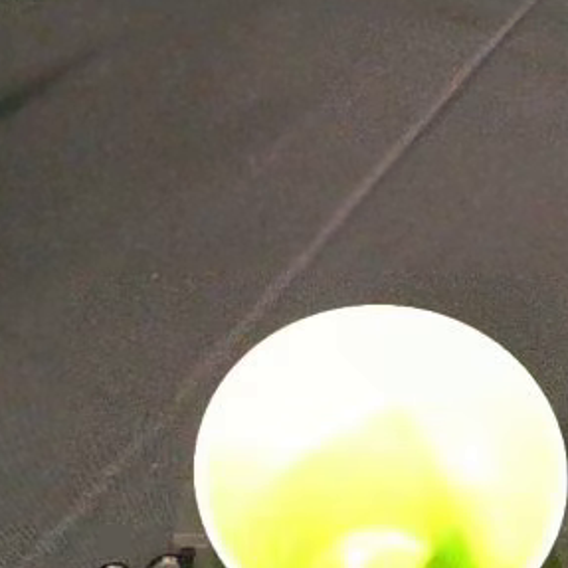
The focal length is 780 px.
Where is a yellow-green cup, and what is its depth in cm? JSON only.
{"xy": [380, 462], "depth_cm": 17.7}
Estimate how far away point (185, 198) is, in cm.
29.1
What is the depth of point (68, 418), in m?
0.23
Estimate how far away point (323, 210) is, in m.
0.28
